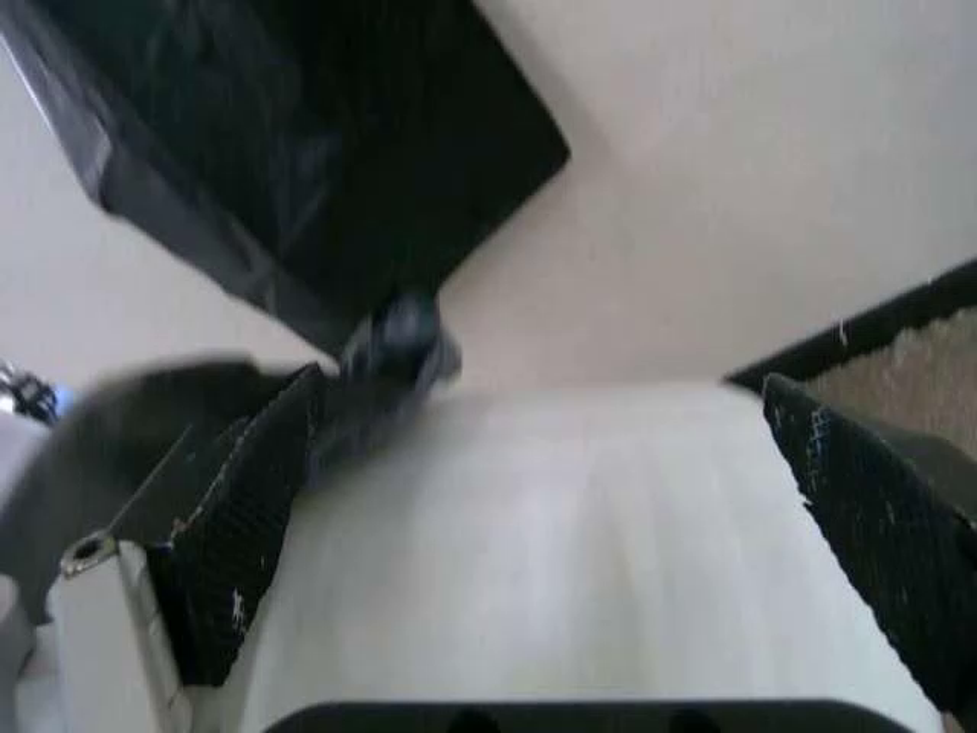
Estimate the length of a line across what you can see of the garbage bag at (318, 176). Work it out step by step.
True size ~ 36.0 cm
Endpoints: (78, 176), (550, 176)
Size in the image = 550 - 78 = 472 px
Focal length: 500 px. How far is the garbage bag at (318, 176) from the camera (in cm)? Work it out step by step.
Depth = focal length * true size / size in the image = 500 * 36.0 / 472 = 38.1 cm
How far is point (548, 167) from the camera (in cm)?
36.2
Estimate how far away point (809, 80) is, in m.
0.356
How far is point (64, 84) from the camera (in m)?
0.330
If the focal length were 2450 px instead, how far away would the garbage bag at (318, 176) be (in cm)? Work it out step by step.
Depth = focal length * true size / size in the image = 2450 * 36.0 / 472 = 186.9 cm
